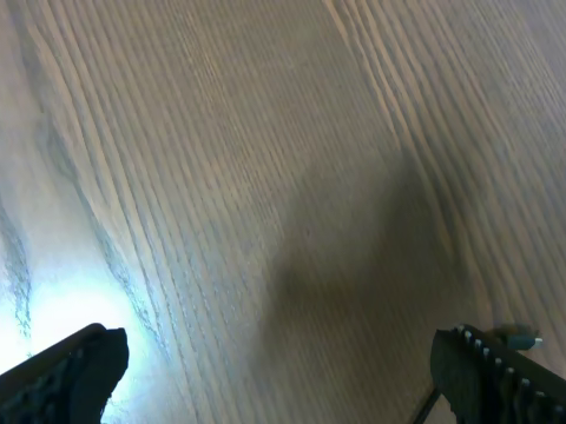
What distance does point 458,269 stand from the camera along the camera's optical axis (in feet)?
0.813

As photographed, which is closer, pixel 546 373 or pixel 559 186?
pixel 546 373

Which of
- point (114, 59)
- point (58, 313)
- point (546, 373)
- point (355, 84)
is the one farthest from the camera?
point (355, 84)

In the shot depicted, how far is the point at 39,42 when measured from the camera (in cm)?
23.3

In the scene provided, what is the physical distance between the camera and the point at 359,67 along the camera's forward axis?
0.262 meters

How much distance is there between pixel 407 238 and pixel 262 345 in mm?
113

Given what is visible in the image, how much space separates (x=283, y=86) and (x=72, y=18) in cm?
13.9

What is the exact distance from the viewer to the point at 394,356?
23.2 cm

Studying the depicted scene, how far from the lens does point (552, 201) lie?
0.267m

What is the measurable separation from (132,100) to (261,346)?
168 mm

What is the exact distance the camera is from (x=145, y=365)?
21.2 centimetres

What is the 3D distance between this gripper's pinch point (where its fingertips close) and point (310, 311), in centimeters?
13.8

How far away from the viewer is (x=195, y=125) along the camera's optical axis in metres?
0.239

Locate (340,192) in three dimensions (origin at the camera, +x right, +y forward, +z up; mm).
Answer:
(36, 245, 12)

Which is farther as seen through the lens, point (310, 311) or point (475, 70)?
point (475, 70)

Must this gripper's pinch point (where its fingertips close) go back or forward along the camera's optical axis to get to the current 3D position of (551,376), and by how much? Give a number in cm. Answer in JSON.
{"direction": "back", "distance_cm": 2.8}

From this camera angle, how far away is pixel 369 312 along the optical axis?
235 millimetres

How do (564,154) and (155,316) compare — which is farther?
(564,154)

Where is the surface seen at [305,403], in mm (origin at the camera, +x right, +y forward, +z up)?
(13, 220, -111)

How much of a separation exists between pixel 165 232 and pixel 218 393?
3.81 inches

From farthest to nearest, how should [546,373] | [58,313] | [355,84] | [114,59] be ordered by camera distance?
1. [355,84]
2. [114,59]
3. [58,313]
4. [546,373]

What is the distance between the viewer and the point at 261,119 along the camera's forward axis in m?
0.245

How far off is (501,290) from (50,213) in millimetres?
283

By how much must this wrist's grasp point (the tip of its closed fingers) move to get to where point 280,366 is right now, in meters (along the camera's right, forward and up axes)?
(-0.001, 0.127, -0.056)

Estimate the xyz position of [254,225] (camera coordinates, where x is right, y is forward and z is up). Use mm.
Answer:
(-18, 233, -8)

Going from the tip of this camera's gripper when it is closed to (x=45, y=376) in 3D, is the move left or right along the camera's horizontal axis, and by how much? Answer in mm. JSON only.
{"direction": "left", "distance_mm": 42}

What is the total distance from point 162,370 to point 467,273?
0.646 feet
